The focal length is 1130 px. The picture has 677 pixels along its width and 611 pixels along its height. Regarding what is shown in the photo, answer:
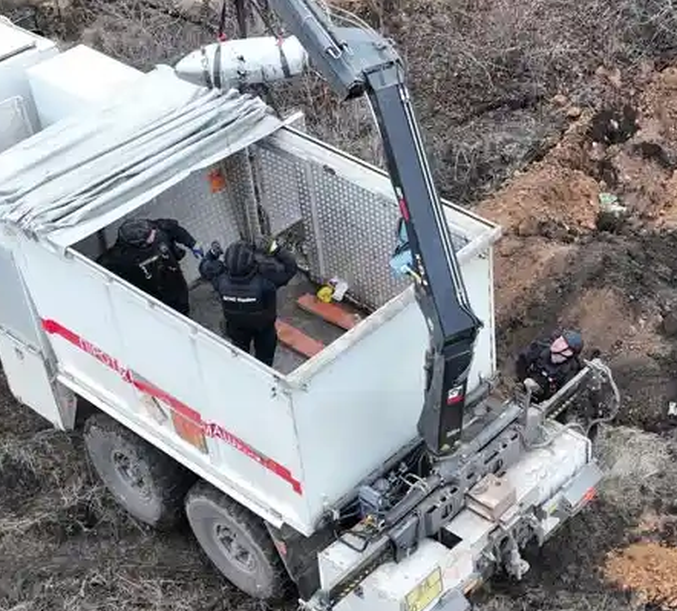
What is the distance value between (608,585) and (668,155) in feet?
17.5

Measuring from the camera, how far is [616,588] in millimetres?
7301

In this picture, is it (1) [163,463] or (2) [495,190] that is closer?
(1) [163,463]

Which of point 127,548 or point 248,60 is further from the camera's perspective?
point 248,60

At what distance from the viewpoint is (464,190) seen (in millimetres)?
11088

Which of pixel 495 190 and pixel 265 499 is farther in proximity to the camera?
pixel 495 190

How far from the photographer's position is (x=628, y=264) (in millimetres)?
9741

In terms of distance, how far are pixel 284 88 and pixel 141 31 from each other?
2.24m

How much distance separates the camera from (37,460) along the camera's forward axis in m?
8.80

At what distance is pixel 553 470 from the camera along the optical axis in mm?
6940

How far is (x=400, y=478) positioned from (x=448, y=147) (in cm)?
543

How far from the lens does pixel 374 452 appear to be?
6.74 m

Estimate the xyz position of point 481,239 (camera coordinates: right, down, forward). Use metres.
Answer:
(0.84, -0.38, 6.68)

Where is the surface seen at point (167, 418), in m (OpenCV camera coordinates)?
(-1.09, 0.72, 7.19)

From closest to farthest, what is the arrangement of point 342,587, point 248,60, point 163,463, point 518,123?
point 342,587 → point 163,463 → point 248,60 → point 518,123

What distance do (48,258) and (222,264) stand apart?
43.3 inches

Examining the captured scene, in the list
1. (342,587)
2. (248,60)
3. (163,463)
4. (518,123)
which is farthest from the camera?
(518,123)

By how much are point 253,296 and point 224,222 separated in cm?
161

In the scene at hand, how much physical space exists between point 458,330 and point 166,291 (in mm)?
2653

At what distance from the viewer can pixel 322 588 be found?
244 inches

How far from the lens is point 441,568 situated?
6.41 metres

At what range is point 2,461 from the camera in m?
8.82

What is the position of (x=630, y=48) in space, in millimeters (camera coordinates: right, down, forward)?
(3085, -2712, 12243)
